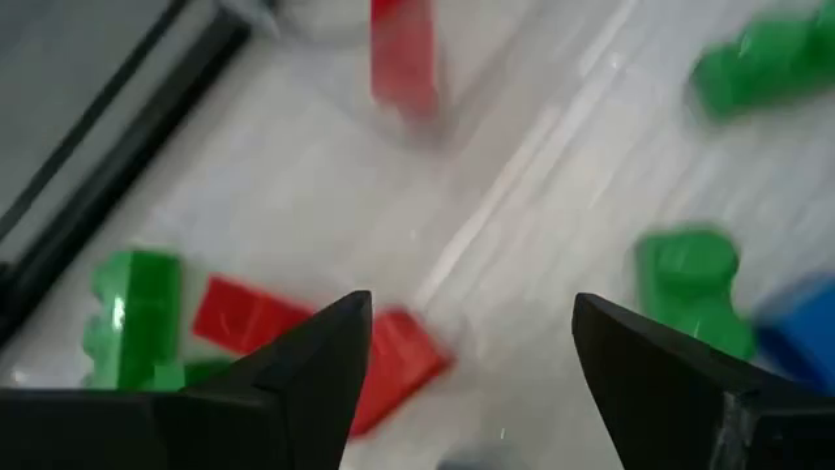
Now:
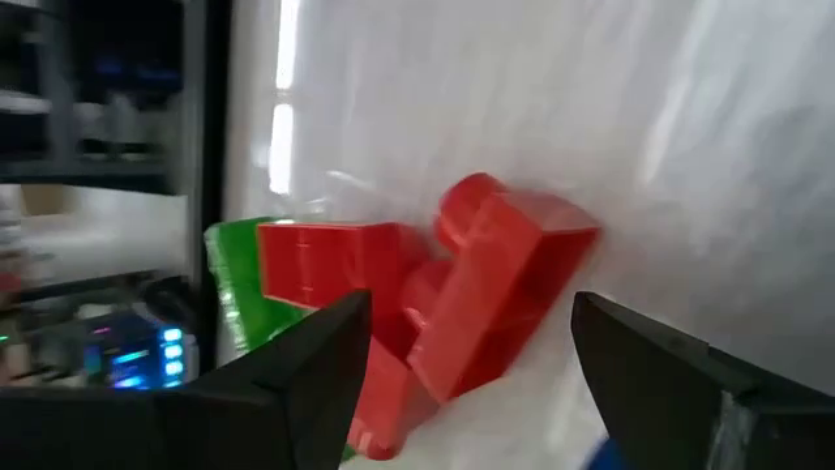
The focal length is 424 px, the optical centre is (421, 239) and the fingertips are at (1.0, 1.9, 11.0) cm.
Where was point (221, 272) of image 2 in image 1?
[119, 292]
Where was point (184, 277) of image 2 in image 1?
[10, 267]
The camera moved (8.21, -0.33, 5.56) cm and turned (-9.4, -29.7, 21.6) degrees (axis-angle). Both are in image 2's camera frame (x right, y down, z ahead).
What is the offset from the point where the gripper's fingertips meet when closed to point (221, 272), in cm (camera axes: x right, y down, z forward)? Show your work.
In image 1: (119, 292)
Lens distortion: small
Corrected for the turn = (119, 292) rotated by (9.4, 29.7, -21.6) degrees = (397, 270)
Shift in x = 397 - 221 = 176 px
Pixels from centre = 397 - 421 = -24 px
Depth = (focal length * move right - pixels from centre * move ahead) / shift = (424 * 8.21 - (-24) * 5.56) / 176 = (3481.04 - (-133.44)) / 176 = 3614.48 / 176 = 20.5 cm
Right of the camera = (x - centre x) * depth / focal length = (221 - 421) * 20.5 / 424 = -9.7 cm
Down from the camera = (y - centre y) * depth / focal length = (272 - 239) * 20.5 / 424 = 1.6 cm
Offset = (right, down, depth) - fingertips = (-9.7, 1.6, 20.5) - (1.0, 1.9, 11.0) = (-10.7, -0.3, 9.5) cm
Between the fingers? no
